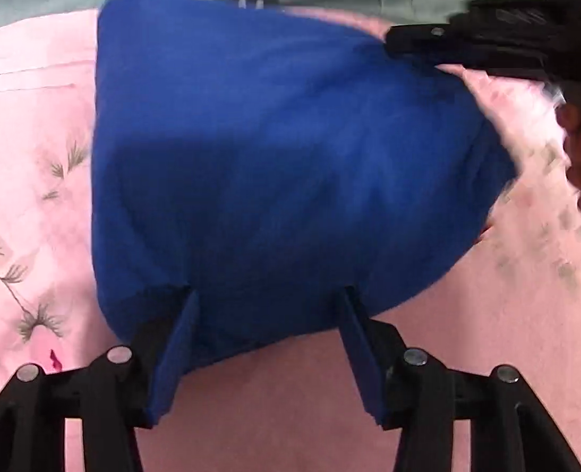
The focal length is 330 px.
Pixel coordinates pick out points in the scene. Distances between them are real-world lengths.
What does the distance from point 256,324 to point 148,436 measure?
73 mm

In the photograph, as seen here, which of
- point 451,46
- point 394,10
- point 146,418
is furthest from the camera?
point 394,10

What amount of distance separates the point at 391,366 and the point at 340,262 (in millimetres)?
55

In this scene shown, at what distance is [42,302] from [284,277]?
11.8 centimetres

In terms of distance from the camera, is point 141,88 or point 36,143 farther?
point 36,143

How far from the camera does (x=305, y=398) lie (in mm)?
141

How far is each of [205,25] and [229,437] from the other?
19.9cm

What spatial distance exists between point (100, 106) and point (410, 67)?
167 millimetres

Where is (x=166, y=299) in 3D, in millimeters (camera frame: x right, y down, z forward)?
(-45, 24, 113)

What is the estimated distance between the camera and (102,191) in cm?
11.1

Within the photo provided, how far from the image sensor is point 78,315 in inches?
4.97

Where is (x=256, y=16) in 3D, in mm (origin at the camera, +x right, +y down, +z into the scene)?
(-17, -121, 150)

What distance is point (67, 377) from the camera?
0.068 metres

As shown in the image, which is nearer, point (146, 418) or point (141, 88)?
point (146, 418)

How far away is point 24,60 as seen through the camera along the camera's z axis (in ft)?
0.521

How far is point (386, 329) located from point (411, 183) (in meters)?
0.072

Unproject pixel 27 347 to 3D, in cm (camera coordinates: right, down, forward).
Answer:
(-12.2, 5.6, 11.0)

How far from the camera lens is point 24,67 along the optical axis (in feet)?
0.523

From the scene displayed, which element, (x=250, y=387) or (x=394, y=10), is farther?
(x=394, y=10)

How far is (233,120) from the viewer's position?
12.2 cm

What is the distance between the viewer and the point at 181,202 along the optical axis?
0.376 ft

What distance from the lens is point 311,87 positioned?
14.0cm

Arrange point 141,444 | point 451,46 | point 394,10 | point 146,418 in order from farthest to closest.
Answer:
point 394,10 > point 451,46 > point 141,444 > point 146,418
